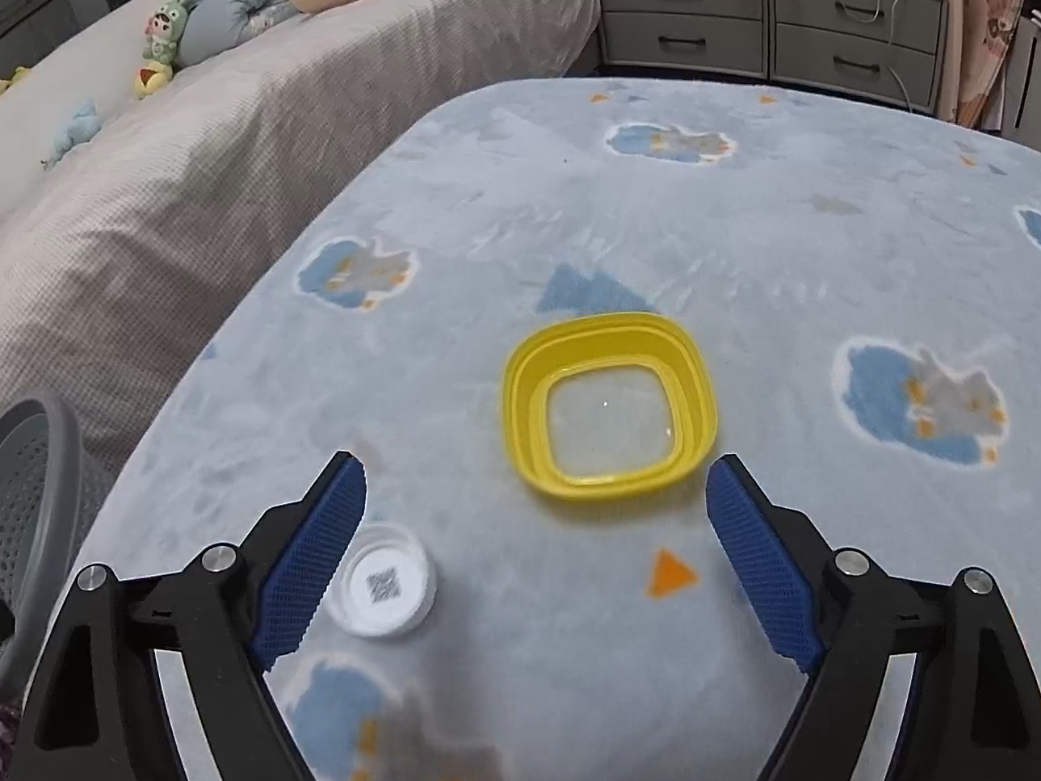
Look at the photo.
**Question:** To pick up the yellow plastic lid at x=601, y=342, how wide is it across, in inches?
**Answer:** 2.9 inches

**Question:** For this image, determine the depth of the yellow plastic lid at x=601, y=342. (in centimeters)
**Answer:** 19.3 centimeters

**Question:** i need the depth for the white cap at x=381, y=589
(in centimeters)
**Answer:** 14.7 centimeters

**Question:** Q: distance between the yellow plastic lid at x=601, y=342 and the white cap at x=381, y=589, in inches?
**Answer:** 4.9 inches

